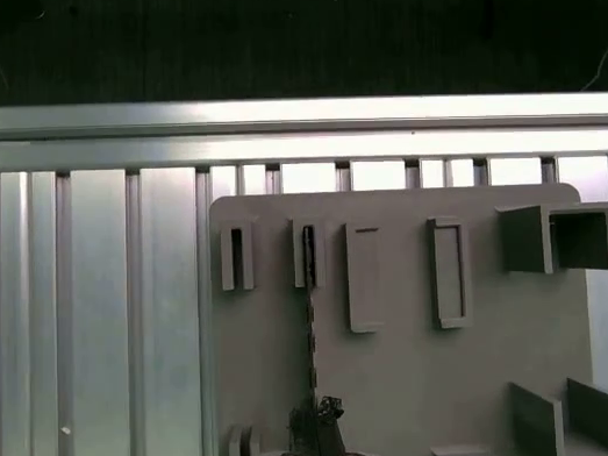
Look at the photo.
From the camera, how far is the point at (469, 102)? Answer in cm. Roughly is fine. 27 centimeters
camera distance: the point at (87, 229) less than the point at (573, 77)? yes
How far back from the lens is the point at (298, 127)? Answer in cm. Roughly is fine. 26 centimeters
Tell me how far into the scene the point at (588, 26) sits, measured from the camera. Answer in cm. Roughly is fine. 117 centimeters
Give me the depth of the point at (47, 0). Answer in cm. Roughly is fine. 107 centimeters
